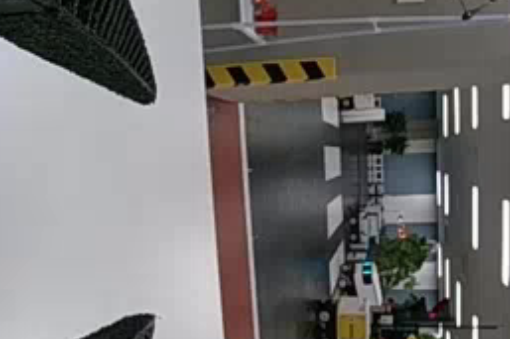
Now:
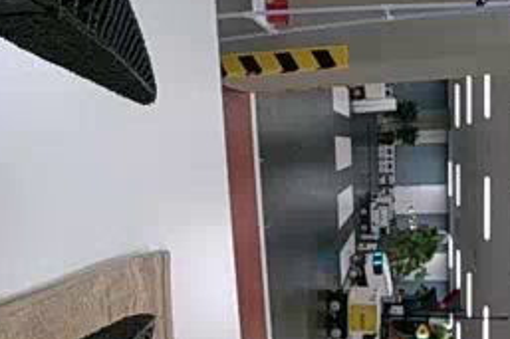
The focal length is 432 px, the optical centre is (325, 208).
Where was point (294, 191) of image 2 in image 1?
[283, 199]
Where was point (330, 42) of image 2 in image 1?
[318, 54]
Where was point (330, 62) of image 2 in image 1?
[318, 73]
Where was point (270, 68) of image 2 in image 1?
[259, 79]
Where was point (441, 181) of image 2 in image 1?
[430, 190]
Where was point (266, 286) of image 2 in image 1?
[255, 297]
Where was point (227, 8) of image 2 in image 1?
[214, 20]
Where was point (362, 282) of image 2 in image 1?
[351, 292]
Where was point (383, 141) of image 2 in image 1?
[373, 151]
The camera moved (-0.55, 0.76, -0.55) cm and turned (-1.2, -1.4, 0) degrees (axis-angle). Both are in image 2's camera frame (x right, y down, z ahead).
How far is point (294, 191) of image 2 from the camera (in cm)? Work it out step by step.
Same point in image 1: (283, 199)
Lens distortion: small
With the camera's turn undone = (283, 199) rotated by (1.2, 1.4, 0) degrees = (294, 190)
Disparity in y = 190 - 191 = -1 px, too small to triangulate
Depth by eye ~ 428.4 cm
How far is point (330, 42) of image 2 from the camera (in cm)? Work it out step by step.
Same point in image 1: (318, 54)
Lens distortion: small
With the camera's turn undone = (318, 54) rotated by (1.2, 1.4, 0) degrees = (329, 44)
Disparity in y = 44 - 42 = 2 px, too small to triangulate
Depth by eye ~ 205.7 cm
